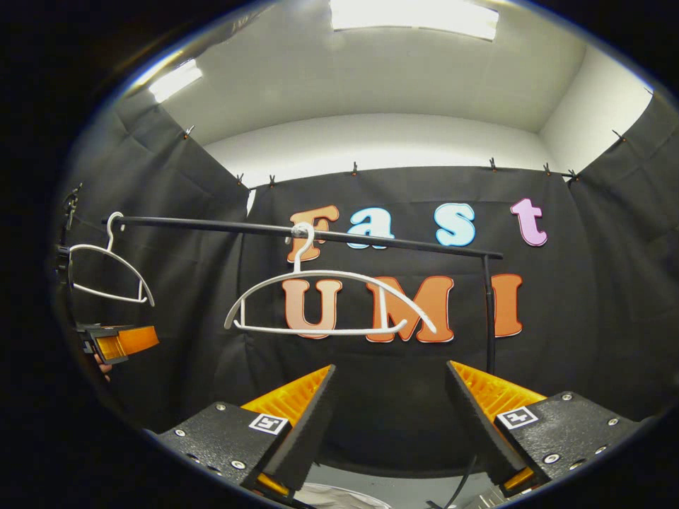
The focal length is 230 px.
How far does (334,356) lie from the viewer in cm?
86.5

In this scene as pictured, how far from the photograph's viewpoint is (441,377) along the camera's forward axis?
25.90 inches

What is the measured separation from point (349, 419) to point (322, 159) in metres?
2.05

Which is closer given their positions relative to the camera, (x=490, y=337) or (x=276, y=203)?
(x=490, y=337)

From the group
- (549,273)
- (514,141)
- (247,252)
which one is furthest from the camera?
(514,141)

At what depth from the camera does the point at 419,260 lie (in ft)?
2.83

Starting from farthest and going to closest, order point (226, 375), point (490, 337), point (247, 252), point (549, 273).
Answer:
point (247, 252) → point (226, 375) → point (549, 273) → point (490, 337)

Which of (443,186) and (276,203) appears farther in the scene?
(276,203)

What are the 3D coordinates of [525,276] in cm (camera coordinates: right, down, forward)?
(72.6, 9.9, 66.6)

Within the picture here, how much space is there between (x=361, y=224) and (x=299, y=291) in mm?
466

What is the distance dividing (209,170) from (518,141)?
265.5cm

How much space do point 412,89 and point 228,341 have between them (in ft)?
8.96

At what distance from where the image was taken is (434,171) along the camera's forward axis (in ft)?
3.31

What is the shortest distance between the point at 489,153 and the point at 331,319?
197.9 centimetres

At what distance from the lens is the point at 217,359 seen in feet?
2.94

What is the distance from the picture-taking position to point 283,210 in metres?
1.28

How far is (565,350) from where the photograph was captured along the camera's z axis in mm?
474

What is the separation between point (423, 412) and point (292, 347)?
65.5 centimetres

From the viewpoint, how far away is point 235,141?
236.2 cm

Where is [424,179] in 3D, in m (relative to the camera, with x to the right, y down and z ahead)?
(0.406, -0.429, 1.011)

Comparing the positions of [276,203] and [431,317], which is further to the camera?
[276,203]

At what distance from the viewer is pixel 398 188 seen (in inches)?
41.16

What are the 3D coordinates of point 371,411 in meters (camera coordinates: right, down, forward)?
(0.090, 0.719, 0.702)
